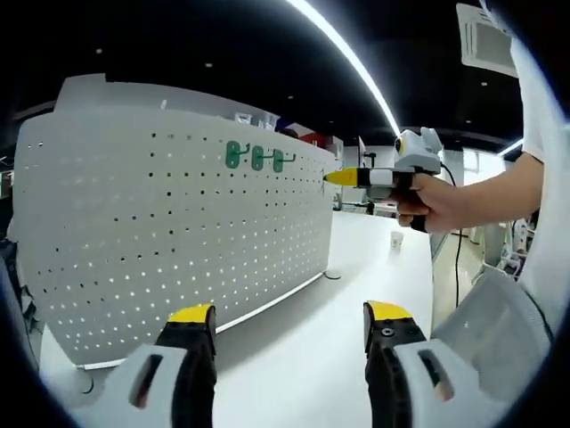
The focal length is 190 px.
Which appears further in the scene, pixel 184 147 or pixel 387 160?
pixel 387 160

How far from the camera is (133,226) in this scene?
17.6cm

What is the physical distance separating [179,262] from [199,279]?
0.153 ft

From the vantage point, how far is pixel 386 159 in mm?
4970

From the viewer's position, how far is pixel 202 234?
10.19 inches

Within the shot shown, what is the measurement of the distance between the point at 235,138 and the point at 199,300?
268 millimetres

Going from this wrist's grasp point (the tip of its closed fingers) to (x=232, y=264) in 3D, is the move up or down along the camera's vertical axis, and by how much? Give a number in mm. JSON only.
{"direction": "down", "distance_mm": 29}

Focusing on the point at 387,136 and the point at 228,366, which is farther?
the point at 387,136

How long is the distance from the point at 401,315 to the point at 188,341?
110 mm

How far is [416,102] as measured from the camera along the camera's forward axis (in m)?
2.562

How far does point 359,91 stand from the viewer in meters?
2.653

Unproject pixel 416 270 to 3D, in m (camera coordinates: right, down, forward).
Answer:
(0.476, 0.195, 0.562)

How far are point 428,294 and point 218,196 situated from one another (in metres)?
0.586

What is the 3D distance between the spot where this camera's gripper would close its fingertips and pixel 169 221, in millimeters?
187

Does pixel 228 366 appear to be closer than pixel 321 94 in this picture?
Yes

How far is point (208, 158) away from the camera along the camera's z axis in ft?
0.812

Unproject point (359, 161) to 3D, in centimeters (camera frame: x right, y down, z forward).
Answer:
(81.0, -63.8, 197.2)

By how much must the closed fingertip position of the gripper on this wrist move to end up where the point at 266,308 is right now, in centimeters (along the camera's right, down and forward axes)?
(-4.6, 15.5, 26.5)

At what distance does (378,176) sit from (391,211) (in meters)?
3.621

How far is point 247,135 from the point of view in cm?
29.1

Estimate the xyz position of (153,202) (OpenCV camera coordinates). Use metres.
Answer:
(-0.172, -0.019, 0.196)

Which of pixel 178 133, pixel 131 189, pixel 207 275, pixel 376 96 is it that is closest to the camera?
pixel 131 189

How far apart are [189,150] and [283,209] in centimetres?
22.4

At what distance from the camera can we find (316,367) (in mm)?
226

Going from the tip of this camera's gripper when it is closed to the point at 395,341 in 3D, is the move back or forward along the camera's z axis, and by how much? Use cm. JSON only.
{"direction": "back", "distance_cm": 6.5}

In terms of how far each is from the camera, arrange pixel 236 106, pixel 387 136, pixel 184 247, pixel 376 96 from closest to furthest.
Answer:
pixel 184 247
pixel 376 96
pixel 236 106
pixel 387 136

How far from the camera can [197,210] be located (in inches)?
9.74
